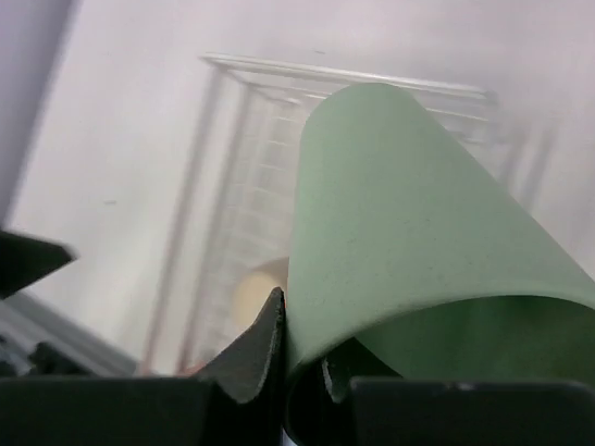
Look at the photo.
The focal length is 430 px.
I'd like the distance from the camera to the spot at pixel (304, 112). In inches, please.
I'd estimate 19.2 inches.
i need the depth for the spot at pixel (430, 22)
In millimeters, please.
Estimated at 442 millimeters.
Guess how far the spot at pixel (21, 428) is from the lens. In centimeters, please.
Around 3.2 centimeters.
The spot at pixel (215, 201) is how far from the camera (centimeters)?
Somewhere near 52.4 centimeters.
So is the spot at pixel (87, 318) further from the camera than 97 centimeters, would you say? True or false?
false
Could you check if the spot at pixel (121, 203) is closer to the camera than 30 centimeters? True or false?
false
